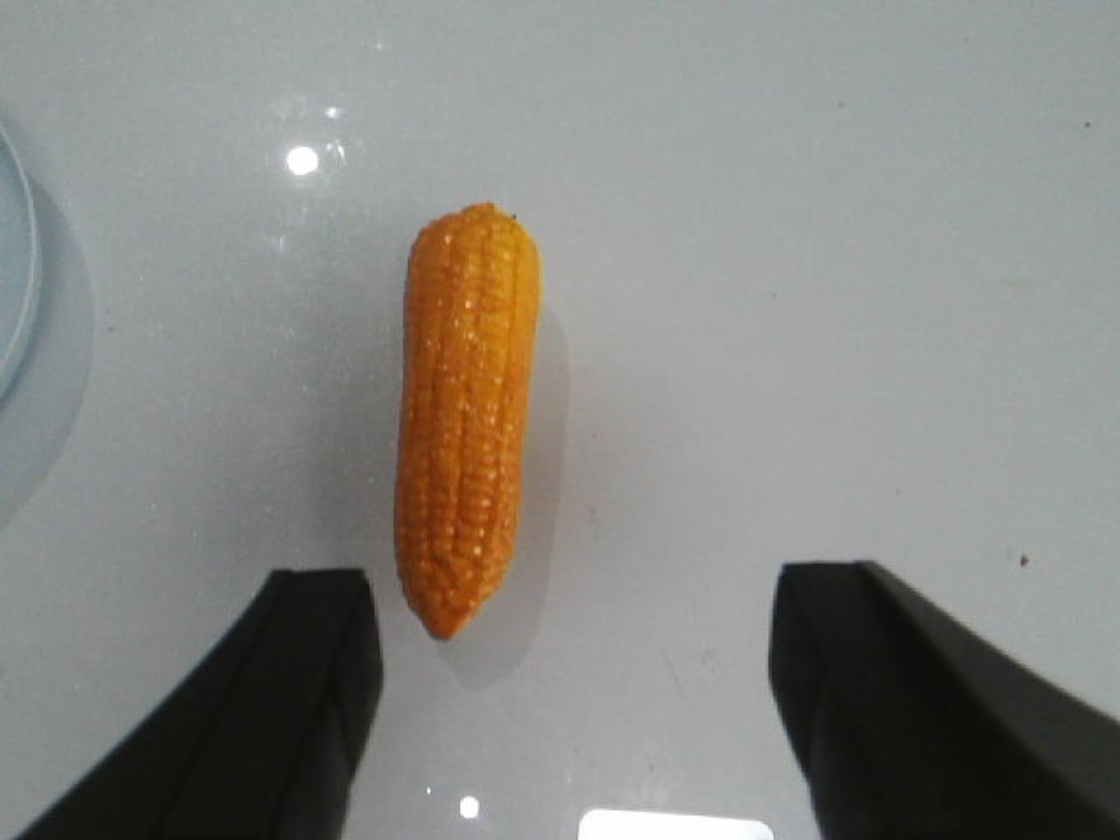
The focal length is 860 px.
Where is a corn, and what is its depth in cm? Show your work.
Position in the image: (473, 298)
Endpoints: (438, 637), (481, 206)
Apparent size = √((481 − 438)² + (637 − 206)²) = 433 px
Real size ≈ 13.8 cm
Distance = focal length × real size / apparent size = 860 × 13.8 / 433 = 27.4 cm
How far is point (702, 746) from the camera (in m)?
0.282
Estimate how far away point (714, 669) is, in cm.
28.8
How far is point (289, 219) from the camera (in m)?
0.321
